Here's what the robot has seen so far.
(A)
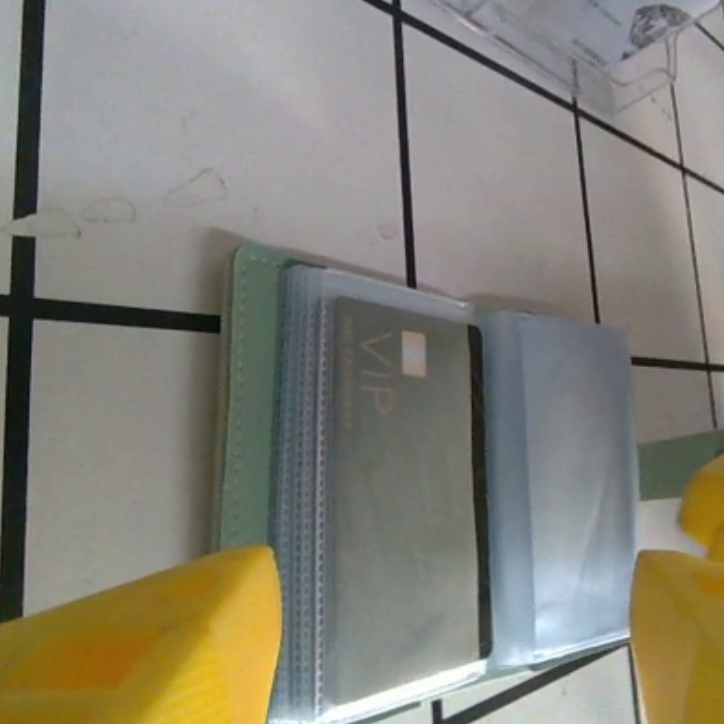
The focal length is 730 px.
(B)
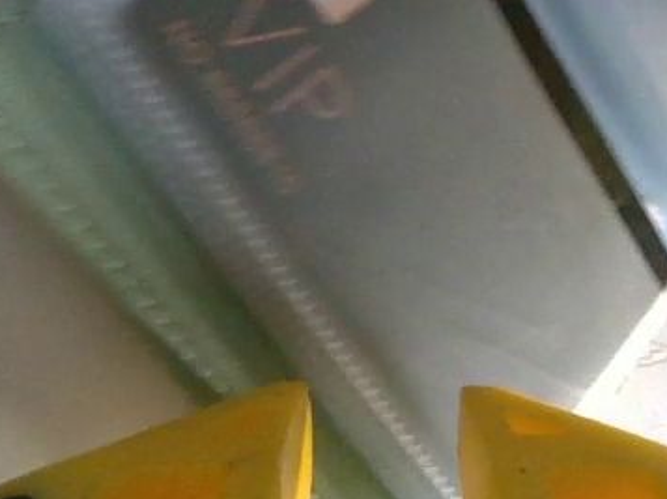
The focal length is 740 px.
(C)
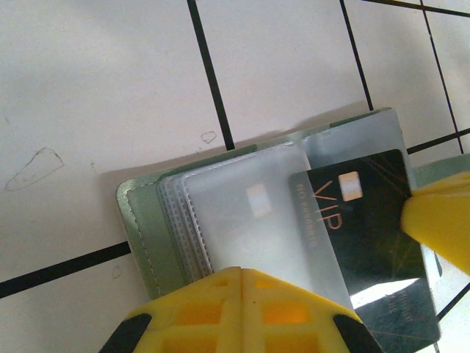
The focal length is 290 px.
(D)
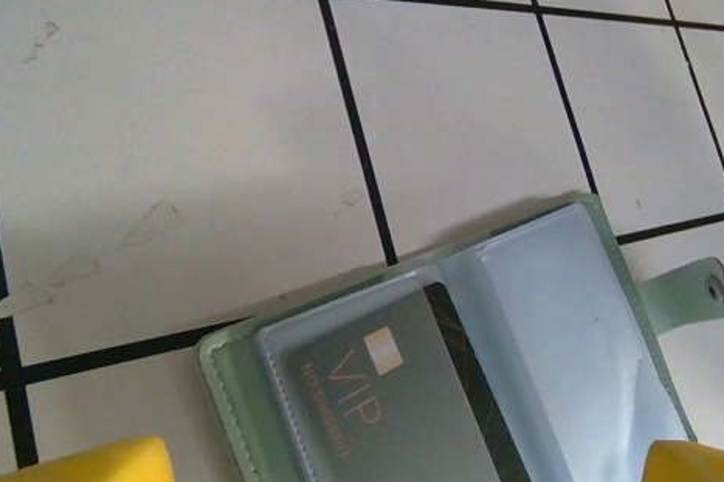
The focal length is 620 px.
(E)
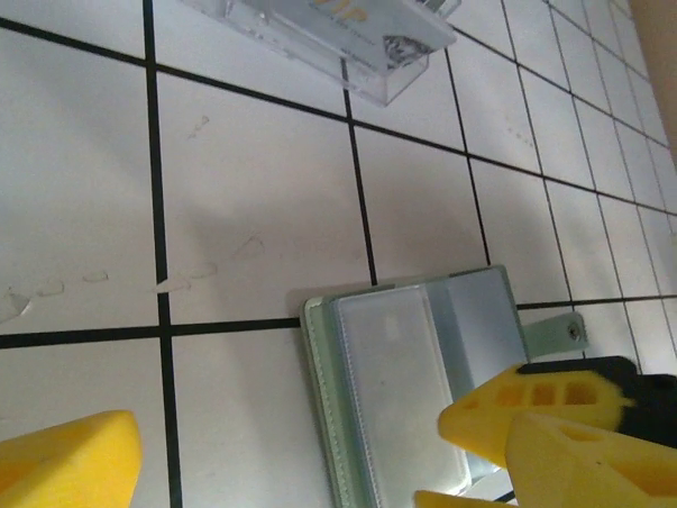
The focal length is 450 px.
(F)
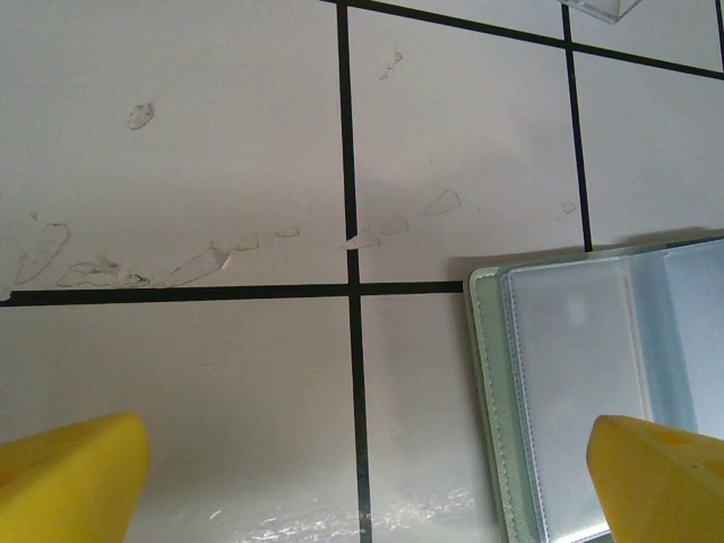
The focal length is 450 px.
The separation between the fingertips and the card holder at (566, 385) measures 94 mm.
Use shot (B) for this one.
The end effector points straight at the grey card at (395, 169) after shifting 2 mm to the right and 25 mm up.
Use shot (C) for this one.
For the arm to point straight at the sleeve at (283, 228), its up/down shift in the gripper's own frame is 7 mm up.
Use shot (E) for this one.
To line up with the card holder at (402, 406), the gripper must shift right.
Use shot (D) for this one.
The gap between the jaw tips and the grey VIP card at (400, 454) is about 67 mm.
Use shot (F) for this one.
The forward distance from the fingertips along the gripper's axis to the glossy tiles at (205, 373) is 31 mm.
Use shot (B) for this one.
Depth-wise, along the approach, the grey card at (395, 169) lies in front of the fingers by 21 mm.
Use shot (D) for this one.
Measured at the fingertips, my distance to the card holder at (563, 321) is 116 mm.
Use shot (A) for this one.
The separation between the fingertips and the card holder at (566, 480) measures 135 mm.
